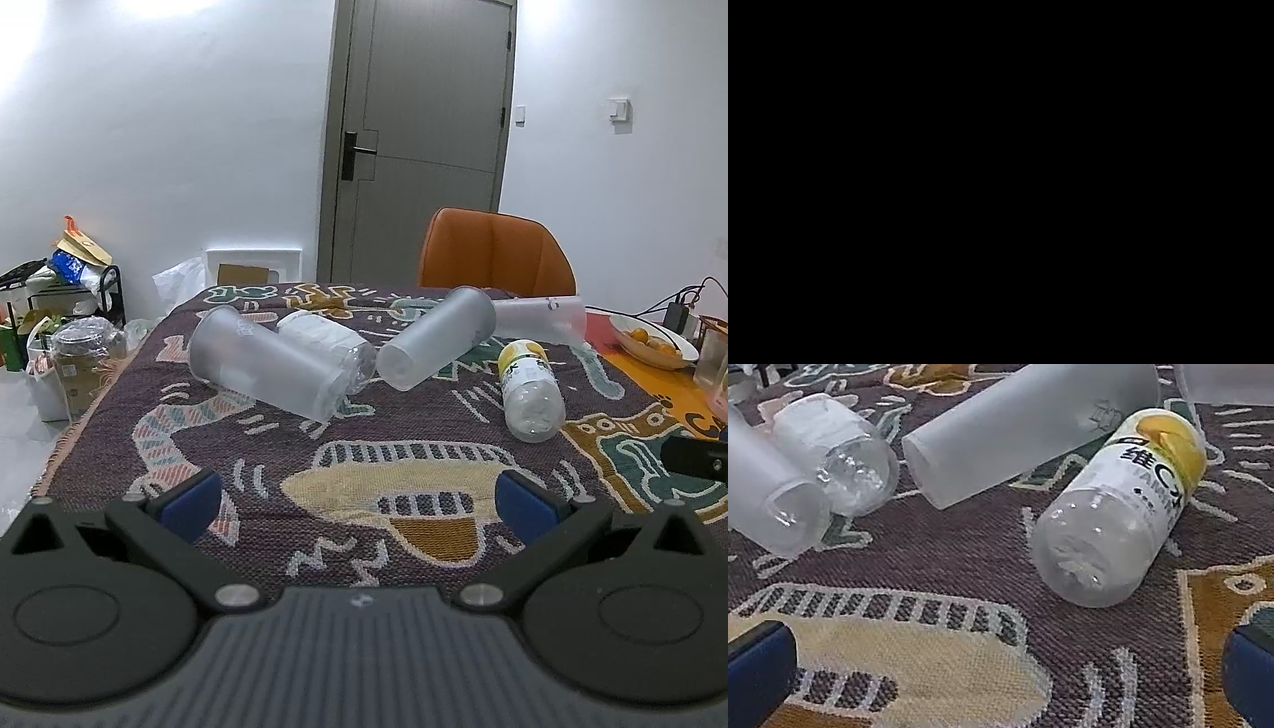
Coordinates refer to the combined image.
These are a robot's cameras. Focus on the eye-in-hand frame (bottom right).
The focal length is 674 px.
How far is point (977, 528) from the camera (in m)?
0.426
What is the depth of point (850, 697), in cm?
30.7
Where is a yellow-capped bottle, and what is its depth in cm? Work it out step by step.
Position in the image: (1121, 516)
Endpoints: (1081, 471), (1164, 545)
Span in the image = √((1164 - 1081)² + (545 - 471)²) = 111 px
Real span ≈ 5.7 cm
Depth = focal length · real span / span in the image = 674 · 5.7 / 111 = 34.6 cm
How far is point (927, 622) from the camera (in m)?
0.350
